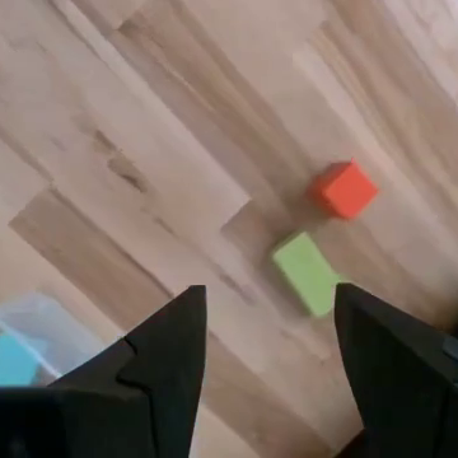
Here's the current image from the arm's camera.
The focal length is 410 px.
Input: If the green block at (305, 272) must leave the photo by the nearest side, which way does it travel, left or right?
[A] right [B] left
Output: A
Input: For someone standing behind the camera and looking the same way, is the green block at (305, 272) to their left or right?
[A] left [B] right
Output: B
